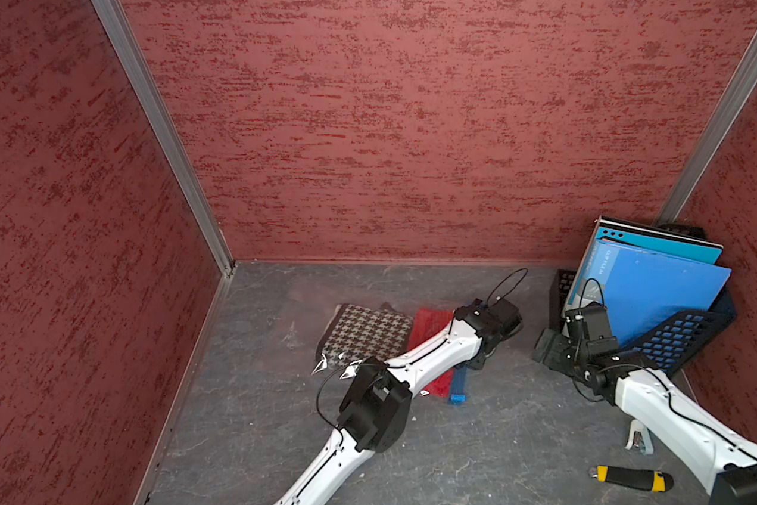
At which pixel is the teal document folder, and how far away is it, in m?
(607, 231), 0.876 m
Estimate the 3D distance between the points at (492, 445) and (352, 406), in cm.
37.6
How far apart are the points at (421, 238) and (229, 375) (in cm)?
59.9
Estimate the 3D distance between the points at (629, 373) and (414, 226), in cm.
70.7
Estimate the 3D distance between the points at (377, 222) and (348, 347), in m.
0.361
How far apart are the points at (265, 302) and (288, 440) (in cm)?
39.7
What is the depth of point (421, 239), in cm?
120.1
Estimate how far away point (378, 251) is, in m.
1.239
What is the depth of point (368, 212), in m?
1.122
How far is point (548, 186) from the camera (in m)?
1.058
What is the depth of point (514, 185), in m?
1.053
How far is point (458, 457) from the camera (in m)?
0.888
